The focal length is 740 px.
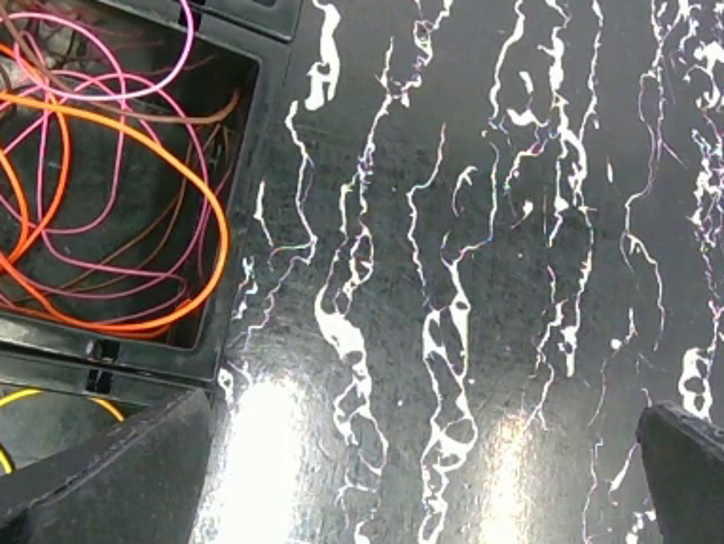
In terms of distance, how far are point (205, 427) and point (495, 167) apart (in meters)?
0.269

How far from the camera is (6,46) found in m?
0.296

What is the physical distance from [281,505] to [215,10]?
0.202 m

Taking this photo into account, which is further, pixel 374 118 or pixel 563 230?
pixel 563 230

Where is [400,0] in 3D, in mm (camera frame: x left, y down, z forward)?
(-20, -133, 371)

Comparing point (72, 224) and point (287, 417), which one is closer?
point (72, 224)

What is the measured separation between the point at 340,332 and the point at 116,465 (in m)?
0.241

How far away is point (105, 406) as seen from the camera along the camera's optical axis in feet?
0.986

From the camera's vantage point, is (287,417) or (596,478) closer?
(287,417)

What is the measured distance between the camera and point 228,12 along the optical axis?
257 millimetres

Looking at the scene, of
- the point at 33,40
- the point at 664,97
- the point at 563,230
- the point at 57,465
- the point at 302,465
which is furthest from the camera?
the point at 664,97

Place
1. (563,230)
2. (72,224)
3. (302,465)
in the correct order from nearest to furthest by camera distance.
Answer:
(72,224), (302,465), (563,230)

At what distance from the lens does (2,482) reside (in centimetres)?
9.4

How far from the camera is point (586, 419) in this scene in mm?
383

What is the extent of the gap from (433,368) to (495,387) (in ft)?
0.118

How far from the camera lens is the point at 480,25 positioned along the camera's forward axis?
0.386m

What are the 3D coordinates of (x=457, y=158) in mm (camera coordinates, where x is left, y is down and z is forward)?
(-49, -57, 373)

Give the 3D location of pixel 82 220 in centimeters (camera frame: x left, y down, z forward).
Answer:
(11.0, -2.0, 30.7)

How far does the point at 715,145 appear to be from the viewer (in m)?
0.435

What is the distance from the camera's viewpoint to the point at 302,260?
1.116 feet

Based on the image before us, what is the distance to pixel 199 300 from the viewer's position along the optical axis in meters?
0.235

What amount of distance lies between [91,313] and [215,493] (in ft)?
0.295

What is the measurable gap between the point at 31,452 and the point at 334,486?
0.124m
